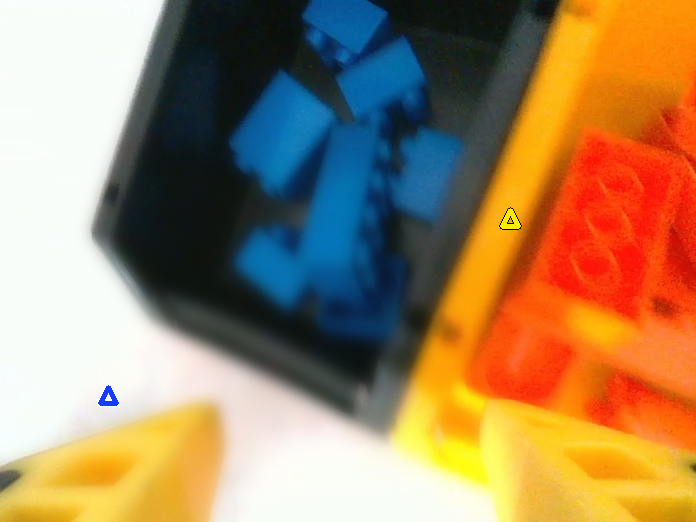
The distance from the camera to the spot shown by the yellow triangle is 0.110 m.
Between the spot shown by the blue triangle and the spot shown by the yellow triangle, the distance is 0.240 m.
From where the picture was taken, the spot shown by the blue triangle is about 0.244 m away.
